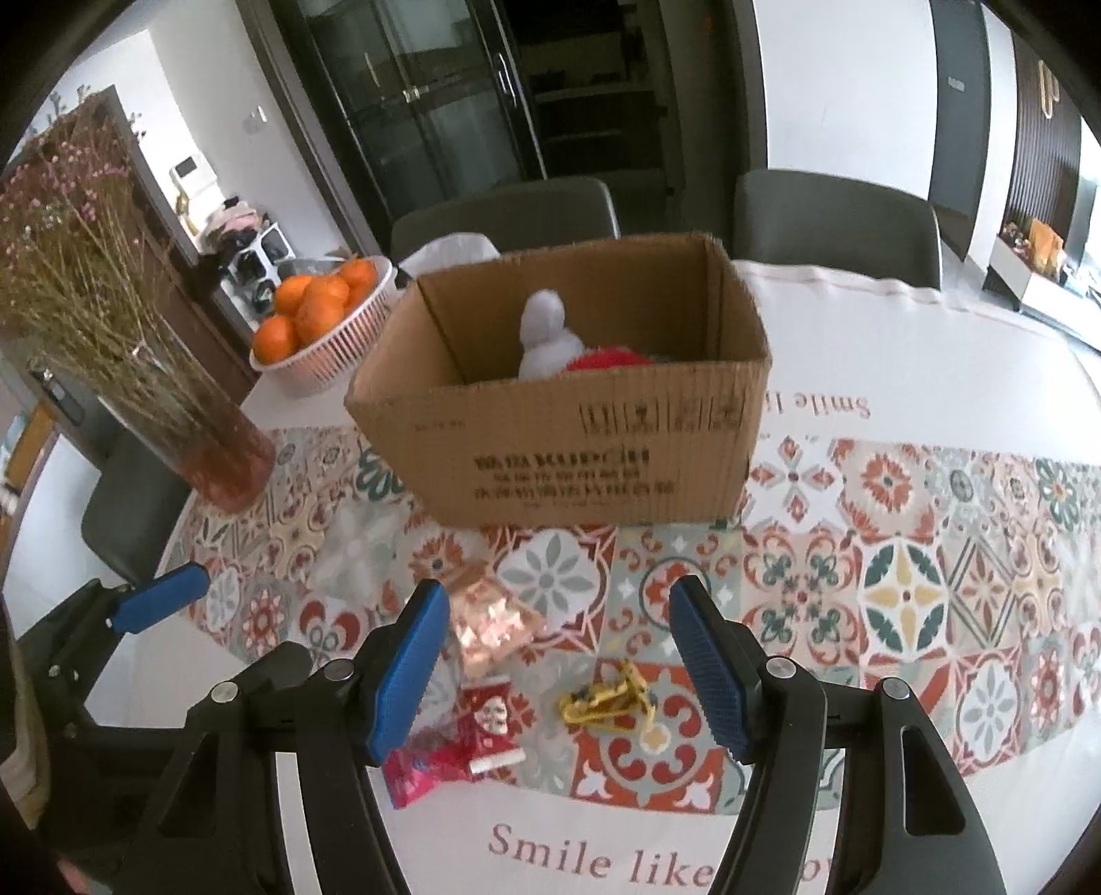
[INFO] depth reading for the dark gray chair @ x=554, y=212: 0.51 meters
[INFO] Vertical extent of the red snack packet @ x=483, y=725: 0.03 meters
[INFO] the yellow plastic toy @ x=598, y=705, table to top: 0.03 meters
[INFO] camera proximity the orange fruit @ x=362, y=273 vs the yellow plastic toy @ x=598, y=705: the yellow plastic toy
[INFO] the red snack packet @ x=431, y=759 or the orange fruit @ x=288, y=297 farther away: the orange fruit
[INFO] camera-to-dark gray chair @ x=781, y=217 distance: 0.46 meters
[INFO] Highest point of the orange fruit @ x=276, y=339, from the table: 0.12 meters
